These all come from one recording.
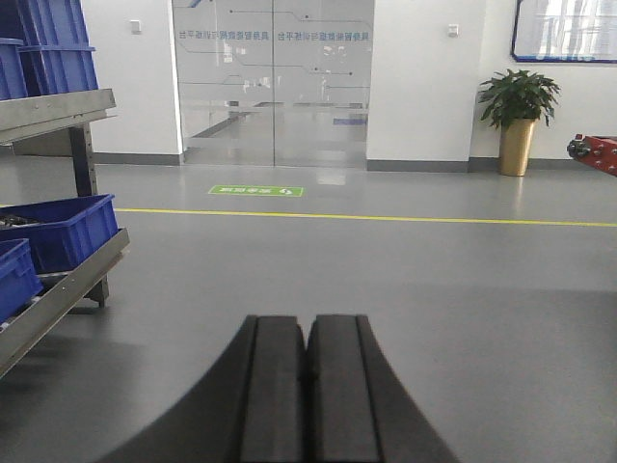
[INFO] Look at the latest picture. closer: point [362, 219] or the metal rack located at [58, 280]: metal rack located at [58, 280]
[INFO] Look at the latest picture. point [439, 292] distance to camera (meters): 2.12
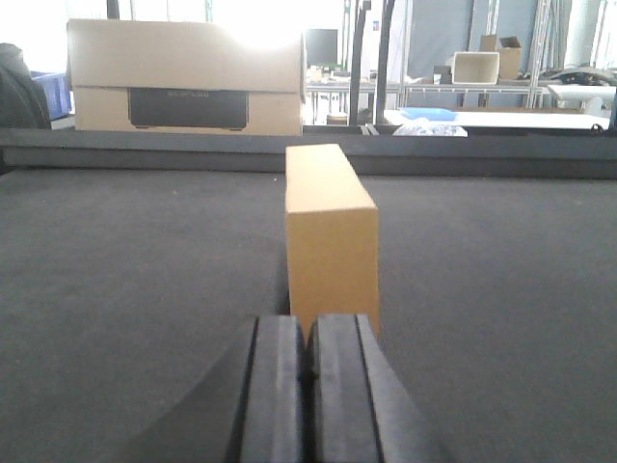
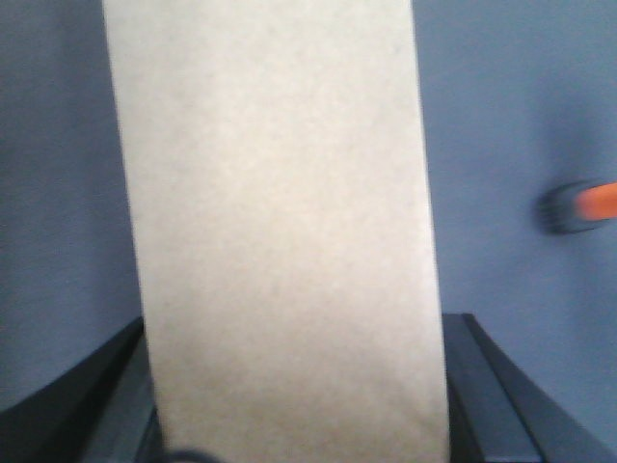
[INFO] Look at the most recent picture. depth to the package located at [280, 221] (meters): 0.08
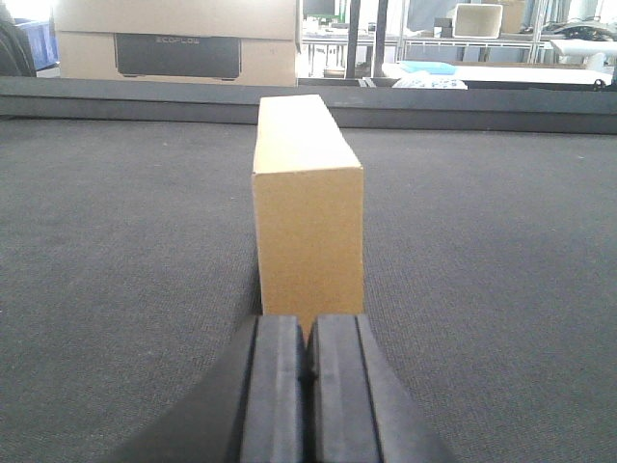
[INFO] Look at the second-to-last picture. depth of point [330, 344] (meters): 0.08
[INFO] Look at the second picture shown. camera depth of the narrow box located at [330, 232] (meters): 0.28
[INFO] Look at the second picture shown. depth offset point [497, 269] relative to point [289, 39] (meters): -0.40
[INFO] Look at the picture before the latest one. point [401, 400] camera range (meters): 0.08
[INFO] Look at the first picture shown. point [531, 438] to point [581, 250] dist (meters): 1.63
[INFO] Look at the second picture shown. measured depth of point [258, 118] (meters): 1.01
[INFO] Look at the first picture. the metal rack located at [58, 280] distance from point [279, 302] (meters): 0.87
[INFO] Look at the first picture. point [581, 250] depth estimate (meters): 2.60
